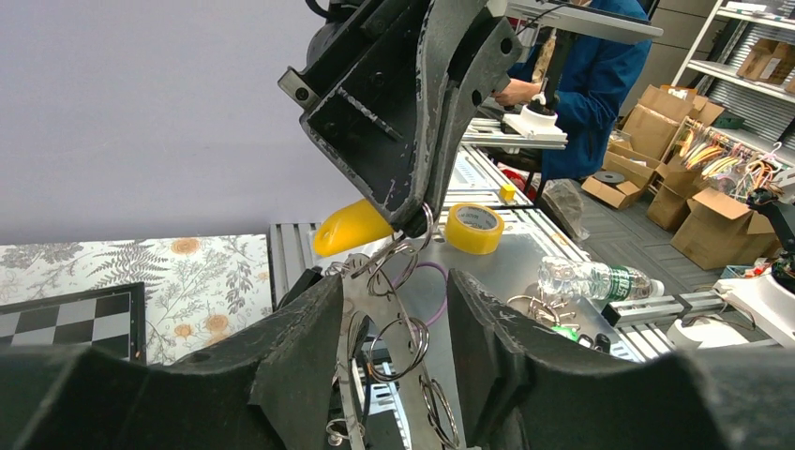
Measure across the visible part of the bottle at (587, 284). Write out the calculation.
Real size ≈ 21.7 cm
Opposite edges: (538, 277), (660, 295)
Apparent size = √((660 - 538)² + (295 - 277)²) = 123 px
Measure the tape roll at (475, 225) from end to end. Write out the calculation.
Real size ≈ 10.0 cm
Opposite edges: (447, 220), (500, 237)
Apparent size = √((500 - 447)² + (237 - 220)²) = 56 px
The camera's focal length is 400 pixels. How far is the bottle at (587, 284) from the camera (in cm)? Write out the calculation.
Depth = focal length × real size / apparent size = 400 × 21.7 / 123 = 70.6 cm
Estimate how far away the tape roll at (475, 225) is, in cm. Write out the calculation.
Depth = focal length × real size / apparent size = 400 × 10.0 / 56 = 71.4 cm
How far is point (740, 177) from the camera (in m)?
2.47
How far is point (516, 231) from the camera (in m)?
0.83
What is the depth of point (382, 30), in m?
0.18
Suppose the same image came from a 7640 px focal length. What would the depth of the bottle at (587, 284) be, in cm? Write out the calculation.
Depth = focal length × real size / apparent size = 7640 × 21.7 / 123 = 1347.9 cm
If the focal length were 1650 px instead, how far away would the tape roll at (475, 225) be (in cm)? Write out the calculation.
Depth = focal length × real size / apparent size = 1650 × 10.0 / 56 = 294.6 cm
